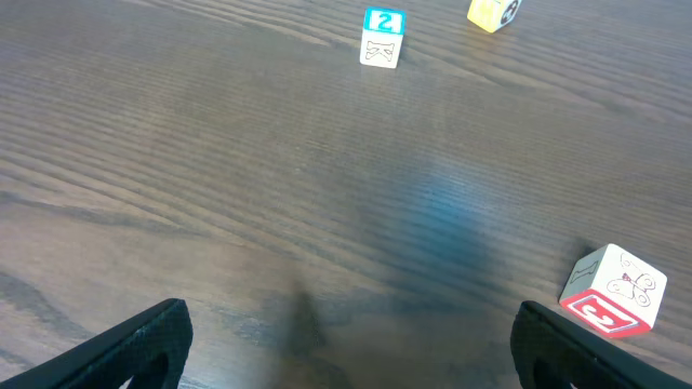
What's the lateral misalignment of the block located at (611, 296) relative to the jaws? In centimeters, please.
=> right 12.3 centimeters
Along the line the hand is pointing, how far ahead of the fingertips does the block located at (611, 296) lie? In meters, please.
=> about 0.055 meters
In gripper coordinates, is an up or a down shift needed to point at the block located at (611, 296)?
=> down
